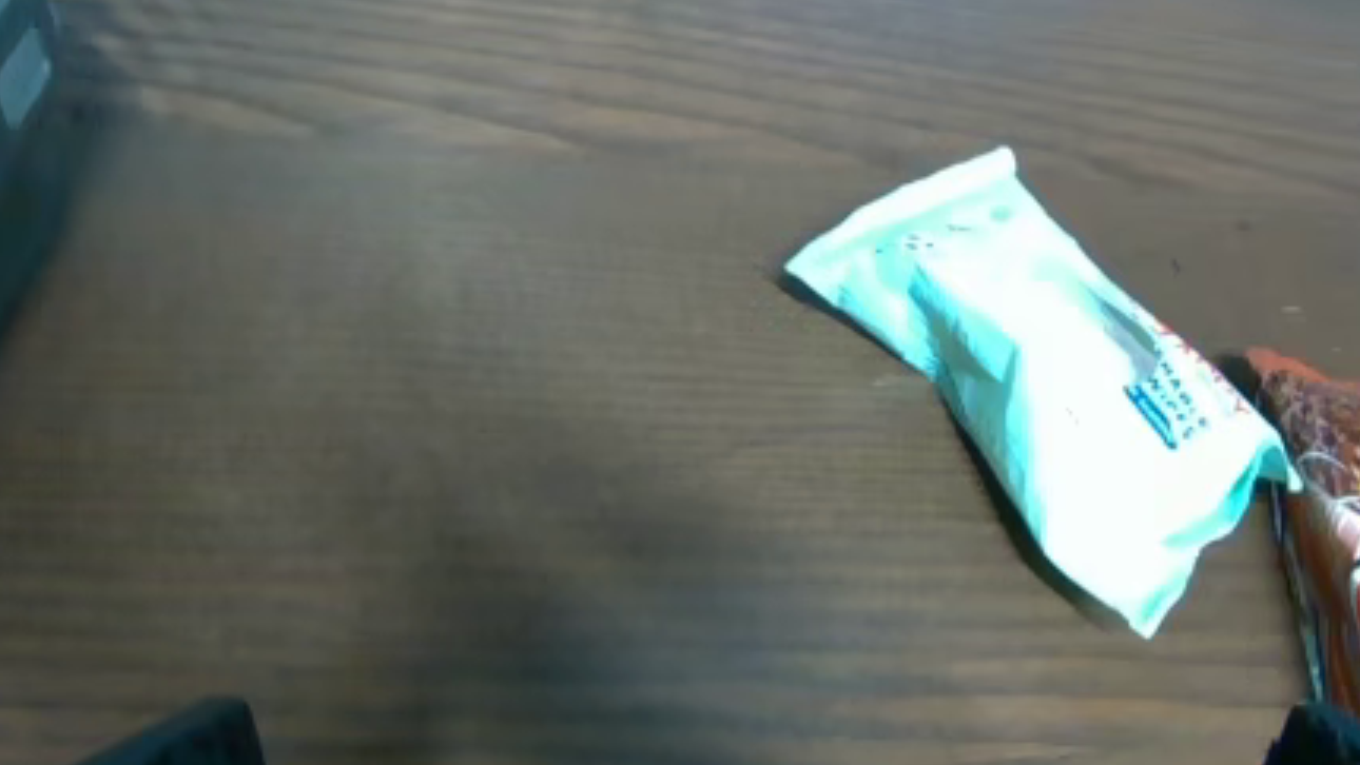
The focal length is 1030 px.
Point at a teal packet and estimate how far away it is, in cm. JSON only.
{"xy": [1111, 425], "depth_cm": 23.3}
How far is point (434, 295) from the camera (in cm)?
25.6
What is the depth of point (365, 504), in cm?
22.0
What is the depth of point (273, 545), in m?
0.21
